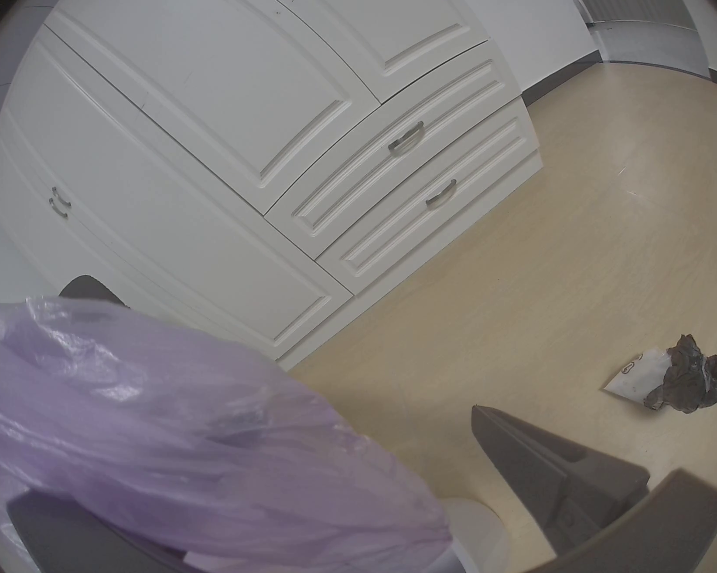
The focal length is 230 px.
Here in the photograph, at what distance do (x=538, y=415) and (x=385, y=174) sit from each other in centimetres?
60.5

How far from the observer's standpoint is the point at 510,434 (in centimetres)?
5.7

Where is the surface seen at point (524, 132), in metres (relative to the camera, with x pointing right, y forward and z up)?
(0.495, 0.510, 0.476)

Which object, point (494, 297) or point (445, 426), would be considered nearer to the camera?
point (445, 426)

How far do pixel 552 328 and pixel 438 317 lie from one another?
0.895 feet

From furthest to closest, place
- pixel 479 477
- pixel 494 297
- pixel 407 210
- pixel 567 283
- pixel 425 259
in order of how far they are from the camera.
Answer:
pixel 425 259 > pixel 407 210 > pixel 494 297 > pixel 567 283 > pixel 479 477

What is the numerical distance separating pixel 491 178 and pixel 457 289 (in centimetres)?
35.9

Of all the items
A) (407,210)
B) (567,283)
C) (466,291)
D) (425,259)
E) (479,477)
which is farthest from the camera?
(425,259)

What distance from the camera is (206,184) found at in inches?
18.54

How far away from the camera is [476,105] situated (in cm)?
45.9

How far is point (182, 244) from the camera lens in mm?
531

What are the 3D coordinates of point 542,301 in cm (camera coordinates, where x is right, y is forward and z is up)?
(38.2, 38.7, -2.7)

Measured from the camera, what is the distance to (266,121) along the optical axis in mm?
430

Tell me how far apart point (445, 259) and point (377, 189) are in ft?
0.974

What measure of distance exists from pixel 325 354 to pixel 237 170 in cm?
63.4

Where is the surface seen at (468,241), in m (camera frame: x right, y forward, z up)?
(0.336, 0.646, 0.140)

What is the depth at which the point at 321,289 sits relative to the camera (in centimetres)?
69.7

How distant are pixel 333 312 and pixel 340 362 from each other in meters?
0.167

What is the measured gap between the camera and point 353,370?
2.122 feet

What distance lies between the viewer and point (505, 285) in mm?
475

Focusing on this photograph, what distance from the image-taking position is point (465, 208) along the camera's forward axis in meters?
0.636

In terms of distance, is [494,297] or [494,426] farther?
[494,297]

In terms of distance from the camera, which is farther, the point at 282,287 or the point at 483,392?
the point at 282,287
